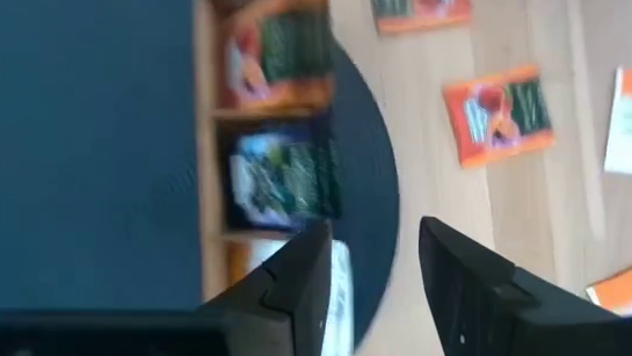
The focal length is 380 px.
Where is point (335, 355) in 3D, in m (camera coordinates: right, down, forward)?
(0.012, 0.102, 0.216)

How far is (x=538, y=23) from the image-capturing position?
0.291 meters

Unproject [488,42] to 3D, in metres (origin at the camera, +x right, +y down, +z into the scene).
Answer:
(0.137, -0.108, 0.291)

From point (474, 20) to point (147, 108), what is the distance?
0.261 m

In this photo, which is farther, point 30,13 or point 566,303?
point 30,13

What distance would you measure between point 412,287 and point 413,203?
2.53 inches

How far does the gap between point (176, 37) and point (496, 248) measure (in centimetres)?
29.3

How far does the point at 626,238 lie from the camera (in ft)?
0.946

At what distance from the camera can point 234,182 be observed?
9.77 inches

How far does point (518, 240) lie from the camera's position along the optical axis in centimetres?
28.7

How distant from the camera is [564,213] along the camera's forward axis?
0.946ft

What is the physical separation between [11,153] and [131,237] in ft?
0.345

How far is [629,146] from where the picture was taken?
0.289 m

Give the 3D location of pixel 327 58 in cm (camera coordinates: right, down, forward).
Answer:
(0.7, -7.0, 22.0)

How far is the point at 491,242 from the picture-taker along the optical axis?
0.287 meters

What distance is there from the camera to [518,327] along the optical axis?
0.057m

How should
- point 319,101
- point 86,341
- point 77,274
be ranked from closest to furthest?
point 86,341
point 319,101
point 77,274

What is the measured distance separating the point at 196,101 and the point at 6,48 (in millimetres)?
140

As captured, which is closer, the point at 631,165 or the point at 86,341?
the point at 86,341

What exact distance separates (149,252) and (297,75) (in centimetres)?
17.0

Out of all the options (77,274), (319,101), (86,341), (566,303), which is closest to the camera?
(86,341)

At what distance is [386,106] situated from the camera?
0.289 metres
